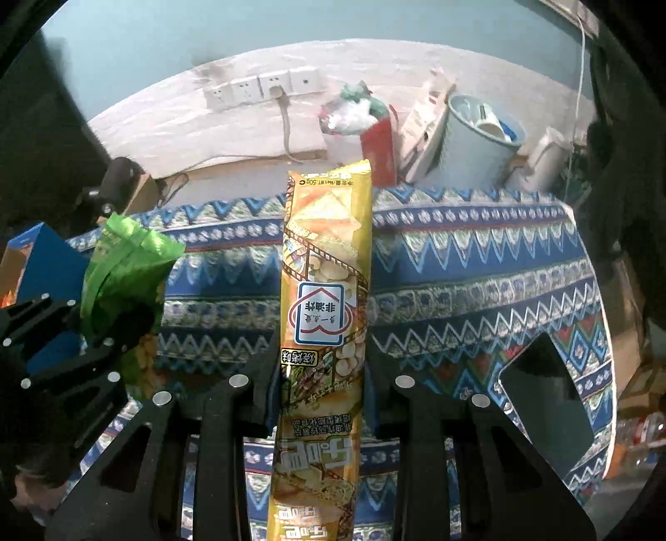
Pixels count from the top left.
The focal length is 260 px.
Query: Does this frame include the cloth? Answer yes or no.
Result: yes
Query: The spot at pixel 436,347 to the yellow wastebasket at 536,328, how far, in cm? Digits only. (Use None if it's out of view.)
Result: None
Query: Find a long yellow snack packet. Give the pixel, then the depth in cm. (Use None if it's out of view.)
Result: 325,291, 9.7cm
